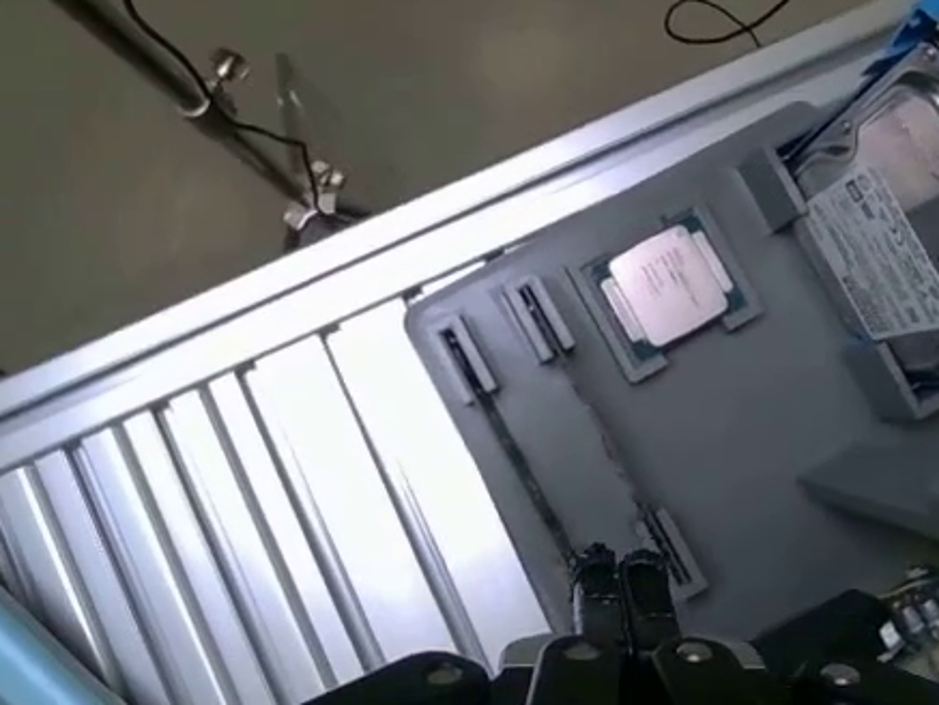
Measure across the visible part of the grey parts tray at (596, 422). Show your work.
Actual span ≈ 16.6 cm
Edges: (503, 518), (849, 341)
Span in pixels = √((849 − 503)² + (518 − 341)²) = 389 px
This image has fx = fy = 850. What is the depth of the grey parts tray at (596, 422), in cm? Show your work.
Distance = focal length × actual span ÷ span in pixels = 850 × 16.6 ÷ 389 = 36.3 cm
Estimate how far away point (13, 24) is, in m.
1.260
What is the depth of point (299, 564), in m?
0.355
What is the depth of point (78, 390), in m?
0.358
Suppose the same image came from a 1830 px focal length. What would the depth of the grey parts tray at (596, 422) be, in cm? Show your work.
Distance = focal length × actual span ÷ span in pixels = 1830 × 16.6 ÷ 389 = 78.1 cm
